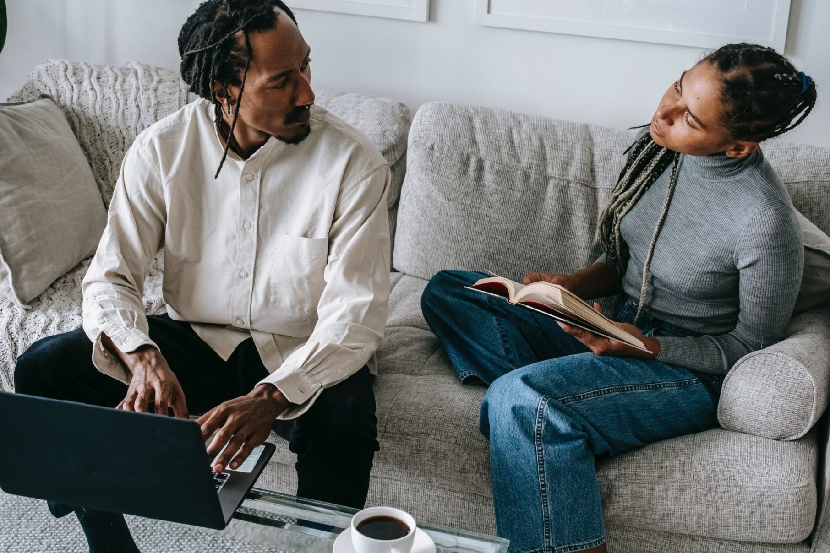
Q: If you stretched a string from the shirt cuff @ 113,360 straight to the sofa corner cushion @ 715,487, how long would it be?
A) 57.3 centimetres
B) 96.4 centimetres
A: B
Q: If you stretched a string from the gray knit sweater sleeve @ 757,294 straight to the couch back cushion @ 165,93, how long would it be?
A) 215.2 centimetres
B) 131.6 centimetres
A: B
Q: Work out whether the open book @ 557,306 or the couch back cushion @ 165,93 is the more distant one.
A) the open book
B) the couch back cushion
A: B
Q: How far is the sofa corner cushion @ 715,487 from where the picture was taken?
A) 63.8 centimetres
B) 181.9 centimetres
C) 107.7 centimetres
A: B
